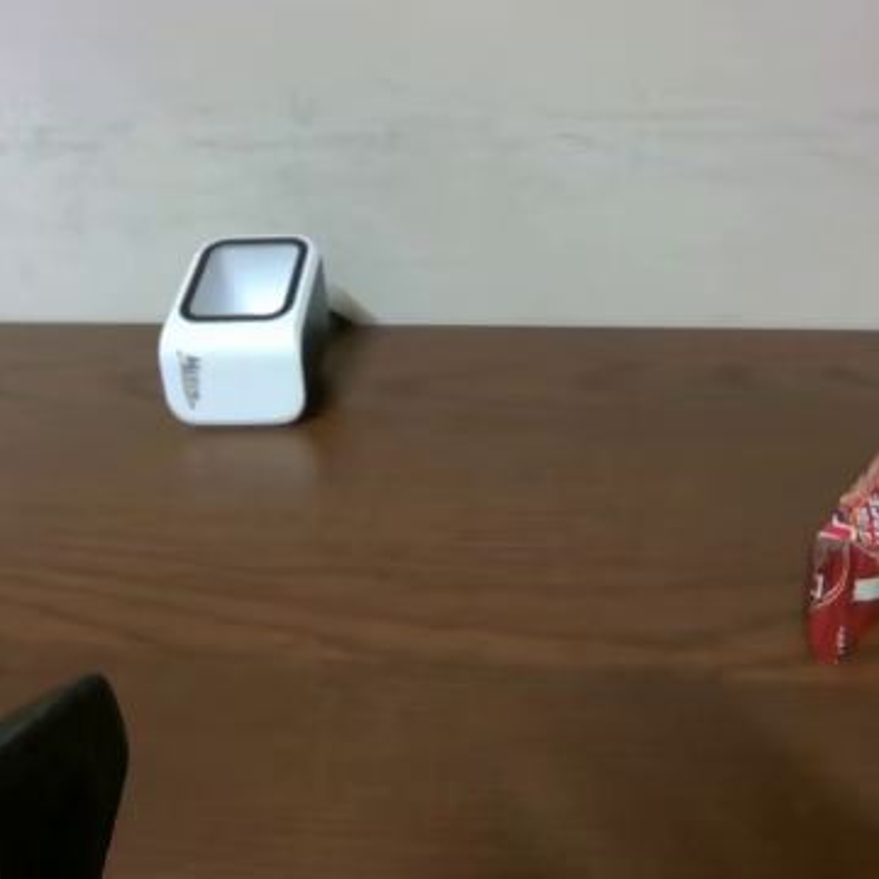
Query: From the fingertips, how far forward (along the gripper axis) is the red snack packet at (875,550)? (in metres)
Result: 0.211m.
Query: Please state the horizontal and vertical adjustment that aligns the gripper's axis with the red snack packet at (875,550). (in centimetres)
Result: 15.6cm to the right / 11.0cm down.
